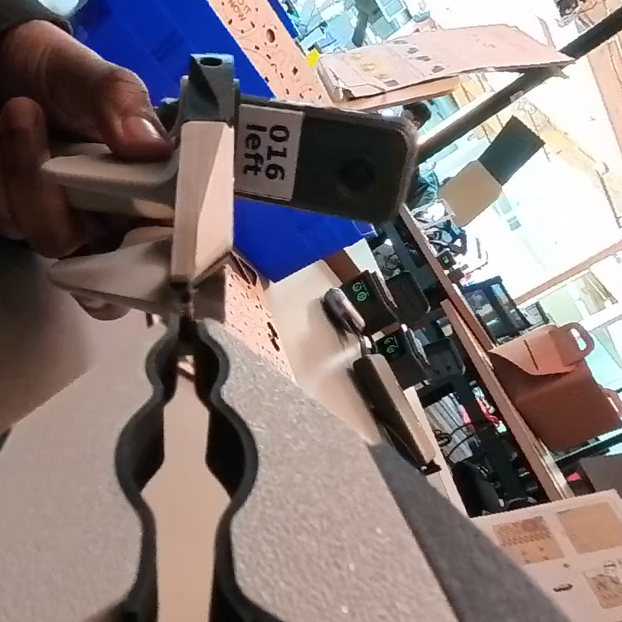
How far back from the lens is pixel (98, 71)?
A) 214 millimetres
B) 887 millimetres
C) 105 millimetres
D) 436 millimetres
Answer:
A
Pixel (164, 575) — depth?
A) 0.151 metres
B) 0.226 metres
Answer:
B
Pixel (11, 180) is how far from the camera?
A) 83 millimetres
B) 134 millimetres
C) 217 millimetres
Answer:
C
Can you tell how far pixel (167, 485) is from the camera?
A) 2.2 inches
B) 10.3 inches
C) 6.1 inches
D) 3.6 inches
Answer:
B
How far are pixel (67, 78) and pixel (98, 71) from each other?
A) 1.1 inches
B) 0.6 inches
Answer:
B
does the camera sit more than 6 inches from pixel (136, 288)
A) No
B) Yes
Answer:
B
